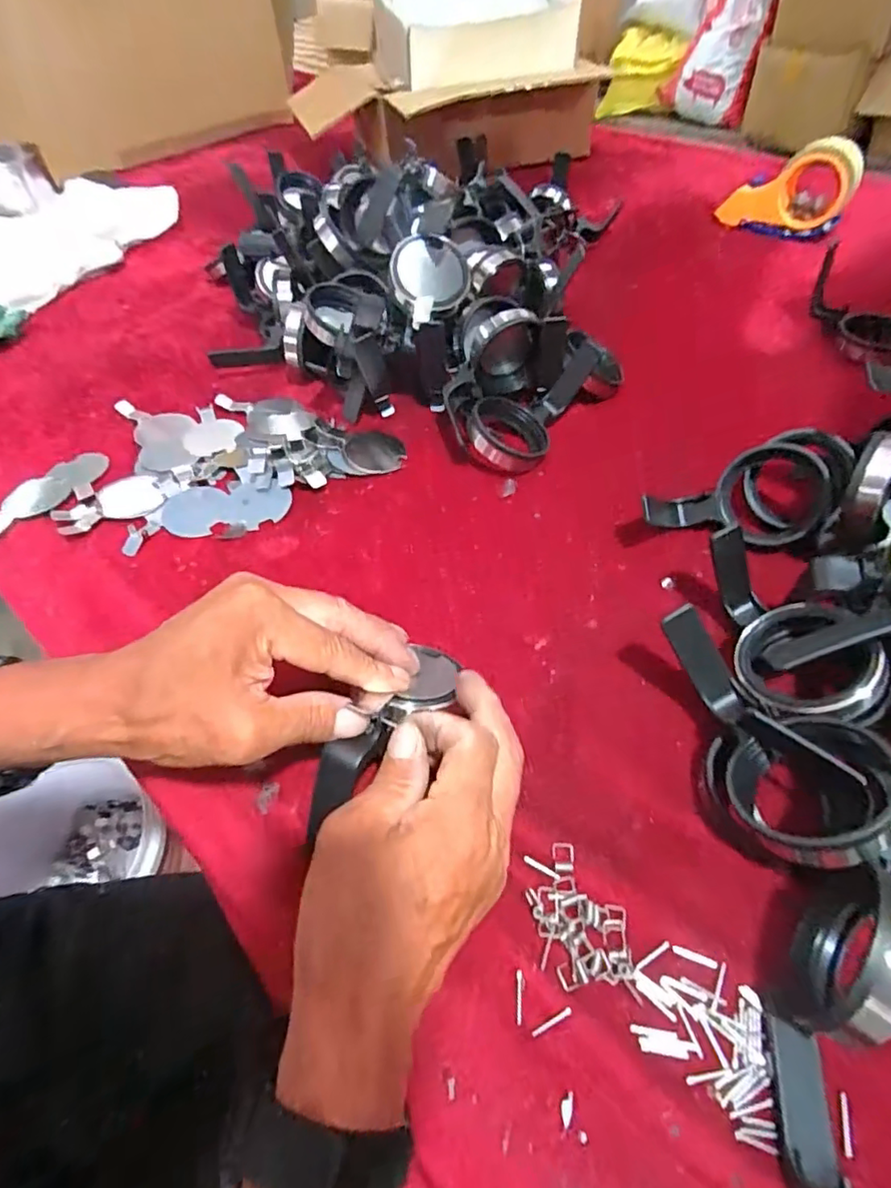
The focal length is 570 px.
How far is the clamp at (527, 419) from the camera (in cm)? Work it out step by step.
Endpoints: (465, 442), (600, 359)
Physical size: about 14.3 cm
Size in pixels = sqrt((600 - 465)^2 + (442 - 359)^2) = 158 px
Distance from the camera = focal length * physical size / size in pixels = 570 * 14.3 / 158 = 51.6 cm
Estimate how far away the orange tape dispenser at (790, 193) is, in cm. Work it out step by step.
Endpoints: (722, 226), (856, 143)
Physical size: about 21.2 cm
Size in pixels = sqrt((856 - 722)^2 + (226 - 143)^2) = 158 px
Distance from the camera = focal length * physical size / size in pixels = 570 * 21.2 / 158 = 76.5 cm
